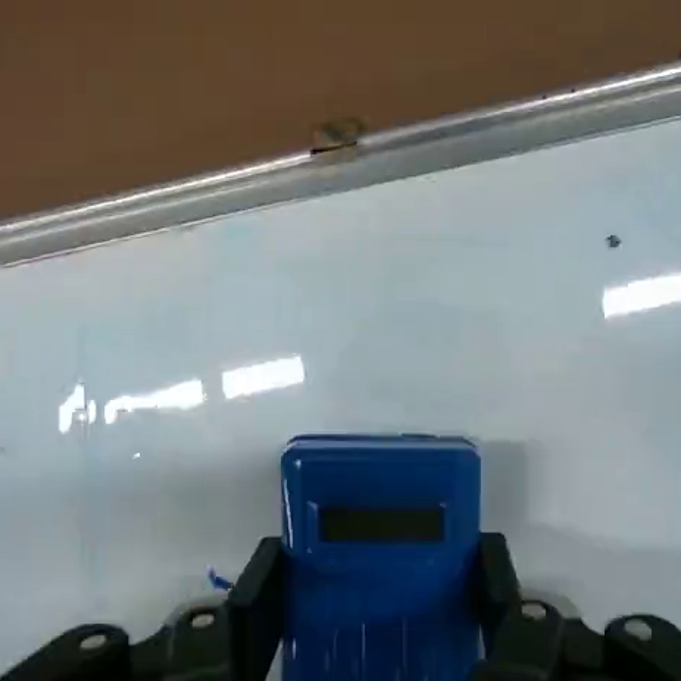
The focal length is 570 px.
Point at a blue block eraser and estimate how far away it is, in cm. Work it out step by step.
Position in the image: (378, 508)
Opposite edges: (289, 569), (469, 569)
Apparent size = 469 - 289 = 180 px
True size ≈ 4.4 cm
Depth = focal length * true size / apparent size = 570 * 4.4 / 180 = 13.9 cm
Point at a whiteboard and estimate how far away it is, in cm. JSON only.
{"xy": [669, 393], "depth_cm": 16.6}
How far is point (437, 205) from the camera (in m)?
0.181
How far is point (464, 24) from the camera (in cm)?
19.5
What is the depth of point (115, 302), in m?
0.201
